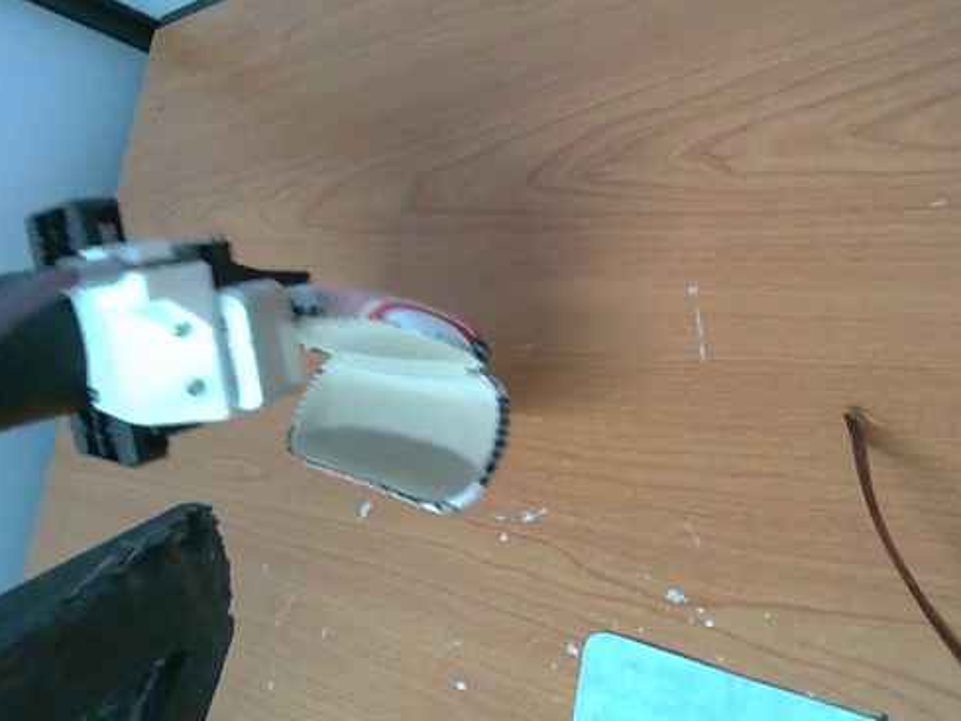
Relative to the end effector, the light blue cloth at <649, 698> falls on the right.
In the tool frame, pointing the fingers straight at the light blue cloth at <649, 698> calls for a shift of 0.8 in right and 8.4 in down.
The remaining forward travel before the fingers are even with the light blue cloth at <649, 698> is 4.7 in.
